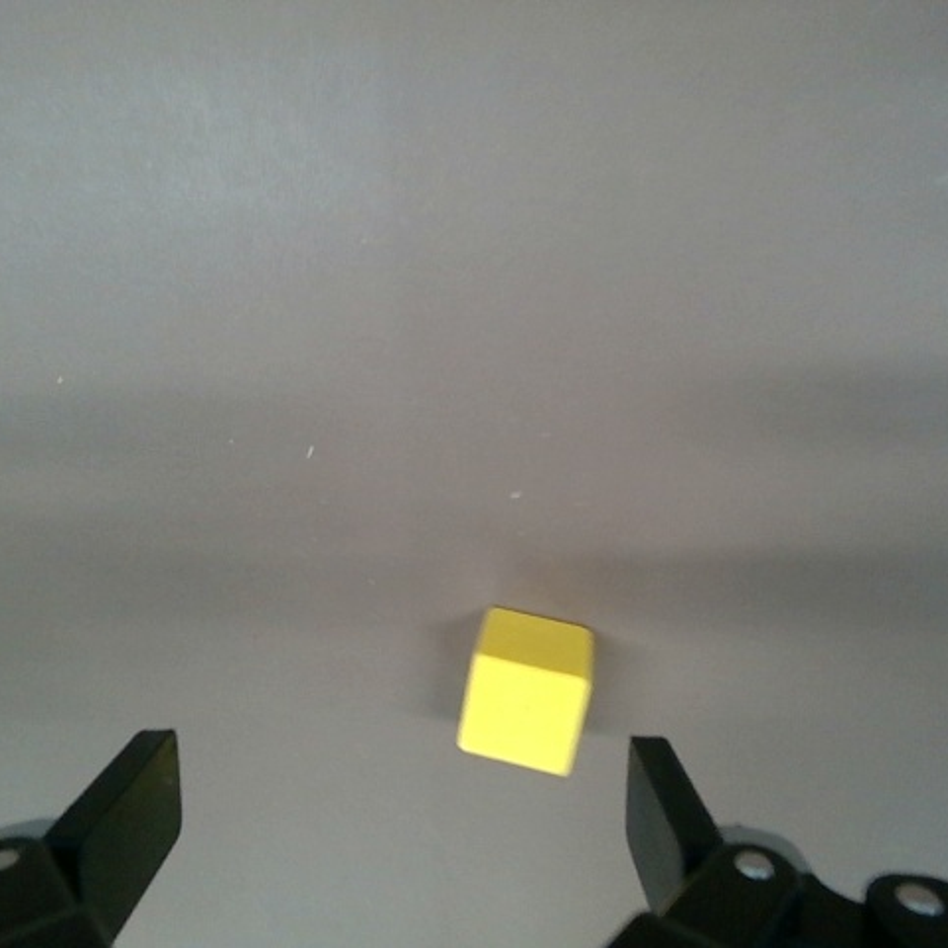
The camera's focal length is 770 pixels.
Question: Planning a pinch grasp: is the block narrower than the 1 inch finger gap?
Answer: no

